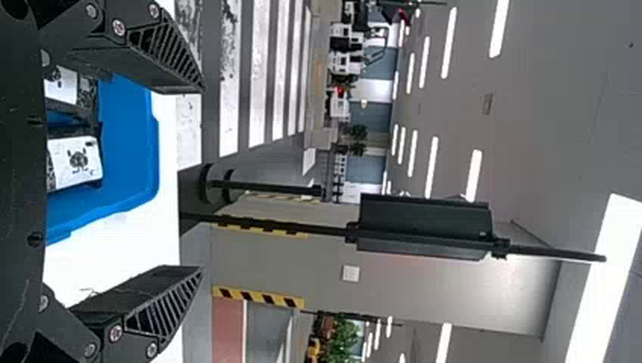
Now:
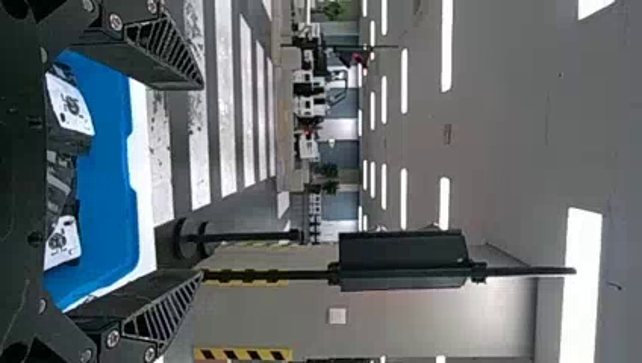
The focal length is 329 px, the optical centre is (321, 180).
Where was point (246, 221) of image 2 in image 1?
[270, 174]
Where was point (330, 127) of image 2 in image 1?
[364, 87]
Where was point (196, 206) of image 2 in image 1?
[222, 153]
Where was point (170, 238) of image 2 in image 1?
[195, 182]
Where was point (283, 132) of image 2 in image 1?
[316, 87]
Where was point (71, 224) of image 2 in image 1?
[93, 145]
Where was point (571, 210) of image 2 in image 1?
[613, 197]
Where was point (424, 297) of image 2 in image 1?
[440, 266]
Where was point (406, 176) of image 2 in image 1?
[437, 144]
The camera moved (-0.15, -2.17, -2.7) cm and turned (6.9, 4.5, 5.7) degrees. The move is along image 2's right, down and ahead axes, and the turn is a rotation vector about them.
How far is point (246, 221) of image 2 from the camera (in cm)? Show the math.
In image 1: (270, 174)
Lens distortion: small
Corrected for the turn = (270, 174) rotated by (-6.9, -4.5, -5.7) degrees = (244, 220)
Parallax in x = 244 - 246 = -2 px, too small to triangulate
Depth by eye ~ 434.9 cm
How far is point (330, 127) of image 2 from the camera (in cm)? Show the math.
In image 1: (364, 87)
Lens distortion: small
Corrected for the turn = (364, 87) rotated by (-6.9, -4.5, -5.7) degrees = (330, 127)
Parallax in x = 330 - 330 = 0 px, too small to triangulate
Depth by eye ~ 1135.9 cm
